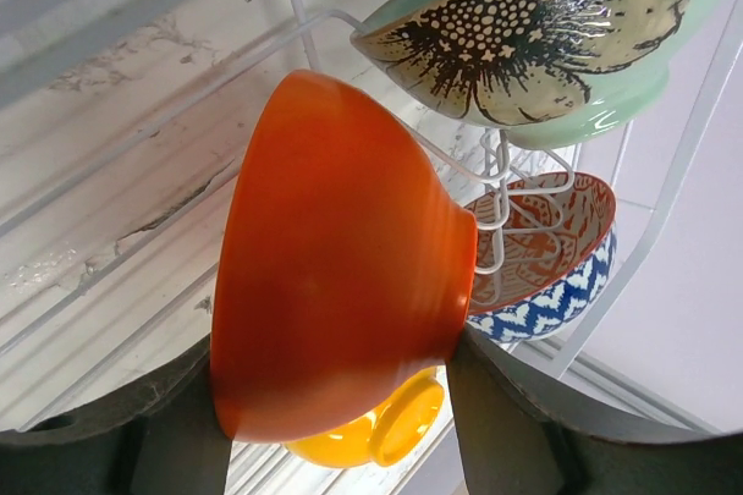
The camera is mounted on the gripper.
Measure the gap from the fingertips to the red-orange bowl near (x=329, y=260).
Distance is 53mm.
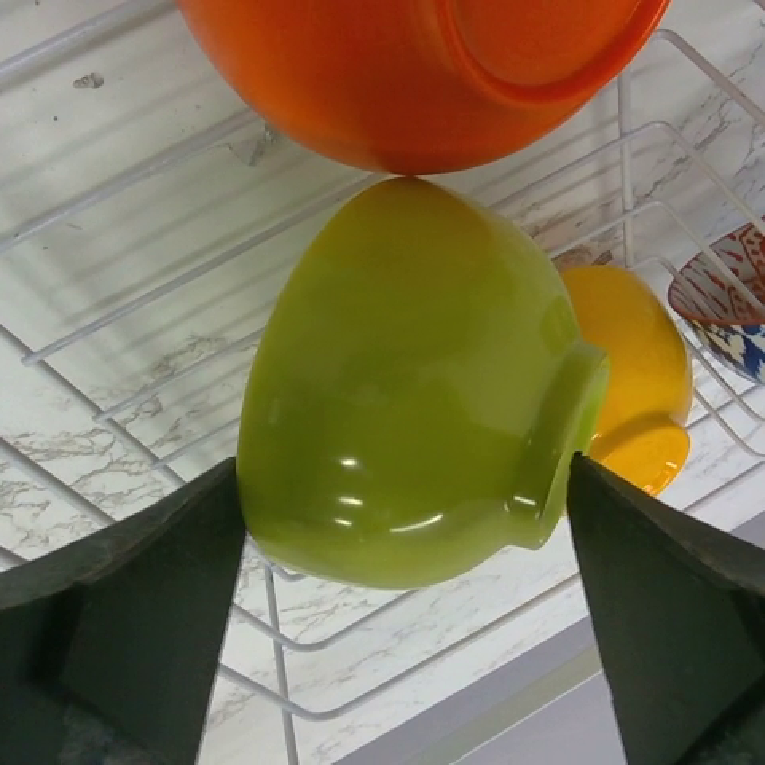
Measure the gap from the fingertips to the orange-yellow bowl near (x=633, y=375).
Distance is 103mm.
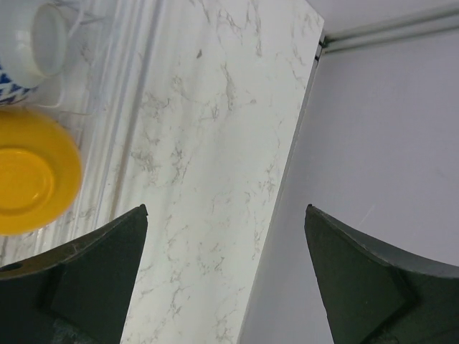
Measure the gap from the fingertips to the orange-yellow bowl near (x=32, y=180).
Distance is 154mm.
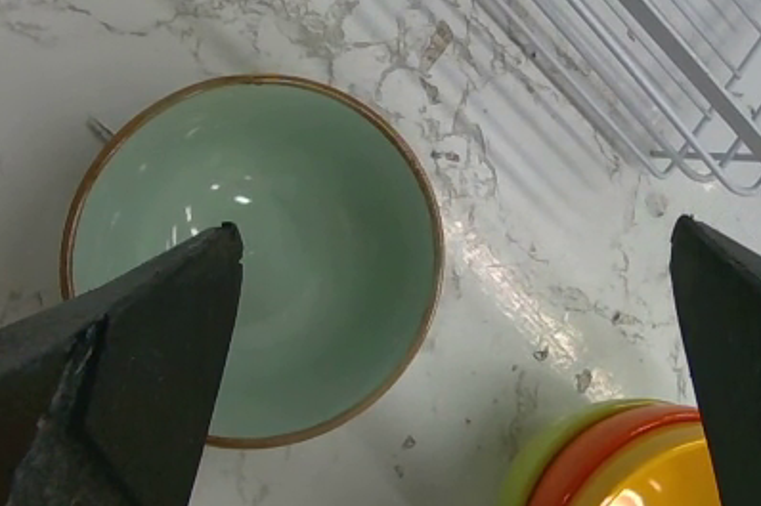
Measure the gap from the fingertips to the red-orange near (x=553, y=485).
Distance is 145mm.
